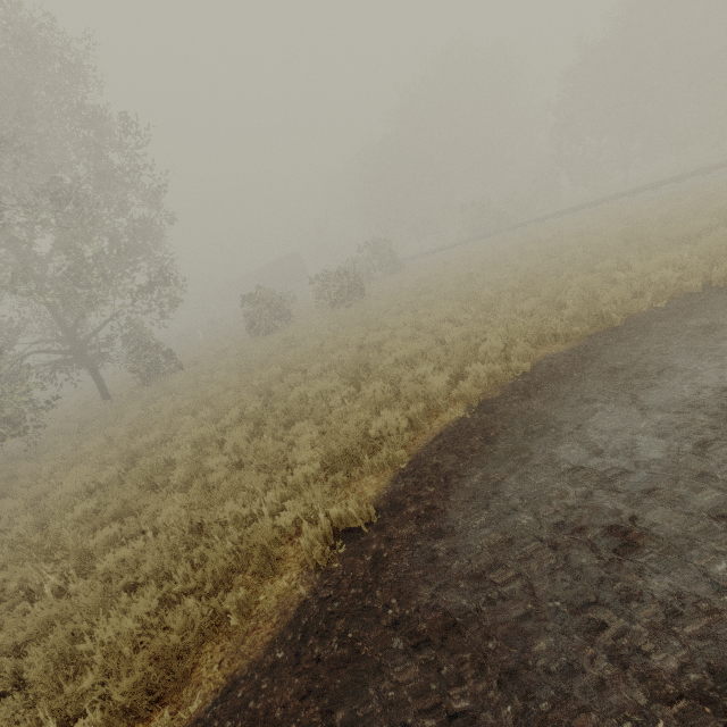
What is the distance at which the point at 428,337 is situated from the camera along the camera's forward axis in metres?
10.2

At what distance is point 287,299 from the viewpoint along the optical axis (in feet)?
101

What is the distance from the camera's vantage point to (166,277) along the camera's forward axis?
1927cm

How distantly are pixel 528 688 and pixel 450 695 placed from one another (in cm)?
58

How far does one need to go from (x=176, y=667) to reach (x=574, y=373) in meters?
6.82

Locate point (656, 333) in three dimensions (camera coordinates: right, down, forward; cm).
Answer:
(542, -56, 674)

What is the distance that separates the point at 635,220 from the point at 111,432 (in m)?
22.0

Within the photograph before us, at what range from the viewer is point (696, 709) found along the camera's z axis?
228cm

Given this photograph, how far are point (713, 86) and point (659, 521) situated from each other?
3374 cm

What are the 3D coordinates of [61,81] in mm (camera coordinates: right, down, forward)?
(-11842, -11084, 14273)

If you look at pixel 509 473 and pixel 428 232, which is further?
pixel 428 232

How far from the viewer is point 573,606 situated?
3.06 meters

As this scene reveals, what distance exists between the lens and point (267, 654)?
355 centimetres

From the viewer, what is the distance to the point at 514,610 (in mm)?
3176

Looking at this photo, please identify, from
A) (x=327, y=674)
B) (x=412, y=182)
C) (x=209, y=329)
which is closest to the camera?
(x=327, y=674)

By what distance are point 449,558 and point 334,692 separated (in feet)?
5.17

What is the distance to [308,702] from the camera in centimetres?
305

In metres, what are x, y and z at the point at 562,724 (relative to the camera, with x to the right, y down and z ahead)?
(1.33, 2.40, 2.42)

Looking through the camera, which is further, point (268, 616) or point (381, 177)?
point (381, 177)

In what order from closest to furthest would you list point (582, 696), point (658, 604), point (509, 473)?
1. point (582, 696)
2. point (658, 604)
3. point (509, 473)
